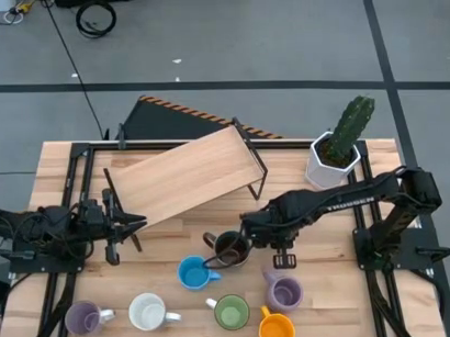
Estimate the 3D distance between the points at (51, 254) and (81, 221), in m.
0.174
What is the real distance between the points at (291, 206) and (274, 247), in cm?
21.4
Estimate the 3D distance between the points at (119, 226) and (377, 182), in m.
0.559
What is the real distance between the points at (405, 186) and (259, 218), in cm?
30.3
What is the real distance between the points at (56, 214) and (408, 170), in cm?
72.8
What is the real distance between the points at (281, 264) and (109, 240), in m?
0.416
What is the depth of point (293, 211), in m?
0.716
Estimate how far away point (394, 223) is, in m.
0.812
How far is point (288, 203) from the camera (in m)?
0.727
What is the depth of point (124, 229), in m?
0.815
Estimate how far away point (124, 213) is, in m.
0.834
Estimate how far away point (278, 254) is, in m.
0.867
